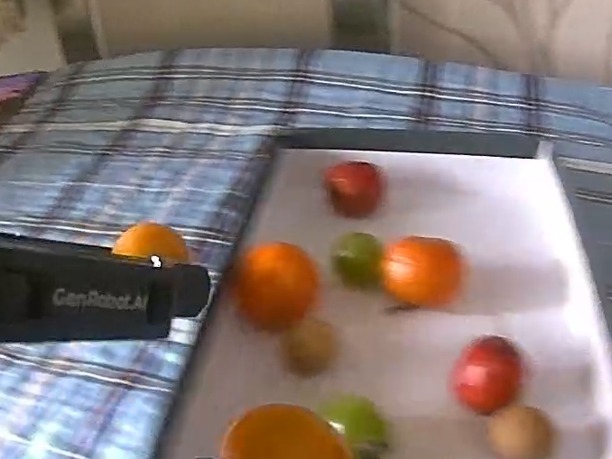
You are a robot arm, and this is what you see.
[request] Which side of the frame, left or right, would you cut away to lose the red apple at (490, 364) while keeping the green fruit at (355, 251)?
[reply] right
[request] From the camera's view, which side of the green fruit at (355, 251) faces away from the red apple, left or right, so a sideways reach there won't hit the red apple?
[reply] left
